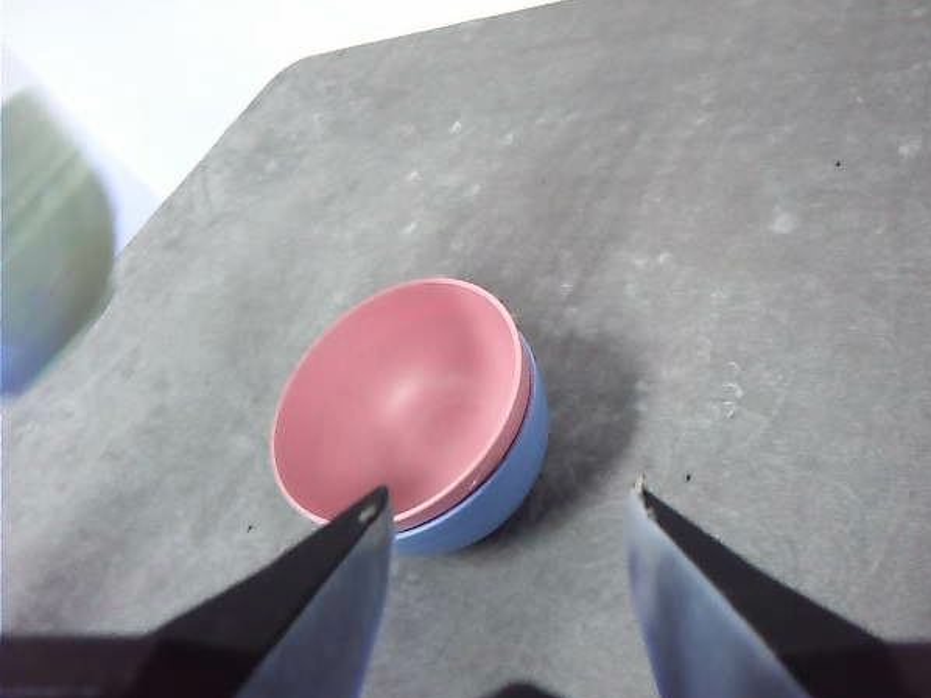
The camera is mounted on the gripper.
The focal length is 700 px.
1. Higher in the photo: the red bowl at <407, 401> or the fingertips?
the red bowl at <407, 401>
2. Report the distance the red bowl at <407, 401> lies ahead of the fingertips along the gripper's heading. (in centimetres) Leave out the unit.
29.2
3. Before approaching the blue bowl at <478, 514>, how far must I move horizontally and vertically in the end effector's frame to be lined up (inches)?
0.6 to the left, 4.7 down
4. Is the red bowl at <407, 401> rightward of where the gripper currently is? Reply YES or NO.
NO
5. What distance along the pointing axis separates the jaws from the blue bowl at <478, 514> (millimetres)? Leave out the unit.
180
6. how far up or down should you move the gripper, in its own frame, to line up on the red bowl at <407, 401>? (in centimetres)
10.8 down
